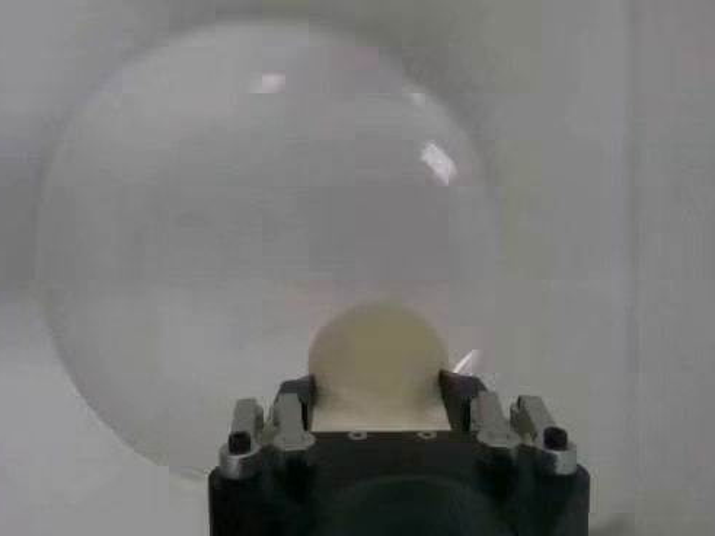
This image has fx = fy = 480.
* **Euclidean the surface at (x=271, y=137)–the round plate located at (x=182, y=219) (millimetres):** 80
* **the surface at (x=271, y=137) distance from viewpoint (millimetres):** 327
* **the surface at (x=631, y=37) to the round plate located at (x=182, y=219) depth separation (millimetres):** 110
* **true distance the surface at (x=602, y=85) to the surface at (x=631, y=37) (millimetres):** 54
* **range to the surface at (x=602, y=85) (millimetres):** 417
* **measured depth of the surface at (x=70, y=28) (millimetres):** 295
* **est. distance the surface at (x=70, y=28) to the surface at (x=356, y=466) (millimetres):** 310
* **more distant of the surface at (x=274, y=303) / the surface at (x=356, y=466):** surface at (x=274, y=303)
